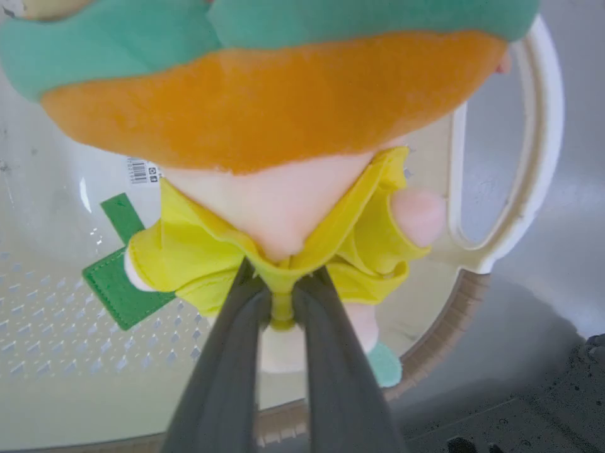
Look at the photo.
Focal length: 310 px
If you measured straight from the spot at (573, 46) to the spot at (549, 160) with a ruler, what would you get (inches)? 12.6 inches or so.
Do you think the spot at (45, 192) or the spot at (573, 46) is closer to the camera? It's the spot at (45, 192).
Tell me how far into the scene the spot at (77, 156) sits, measured from the camera. I need it in inches. Roughly 8.9 inches from the viewpoint.
